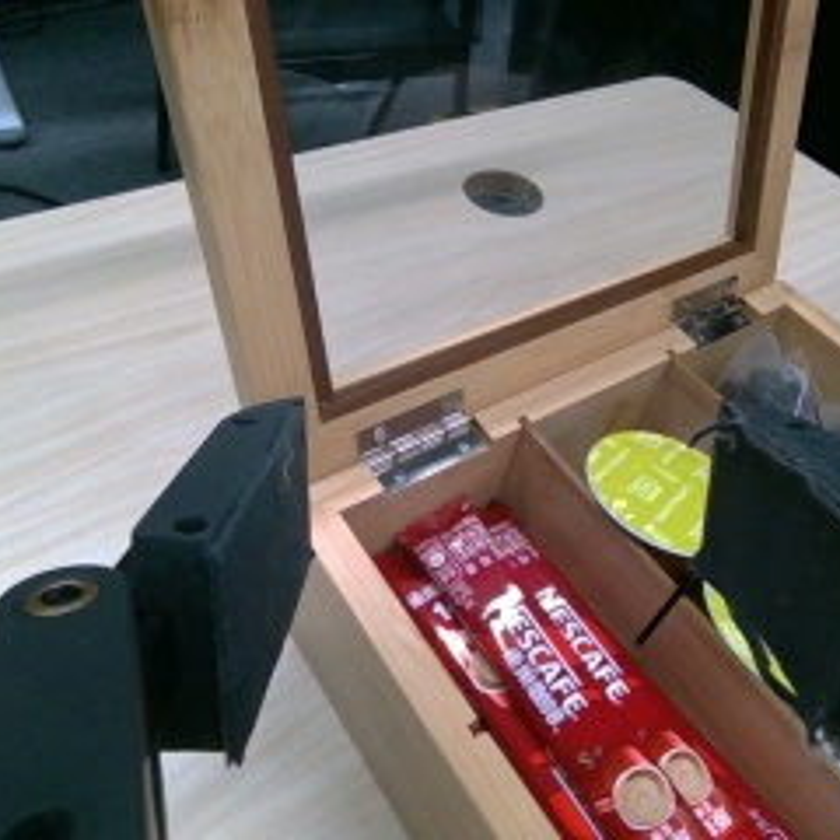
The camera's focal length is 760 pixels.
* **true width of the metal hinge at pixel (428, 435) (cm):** 2.0
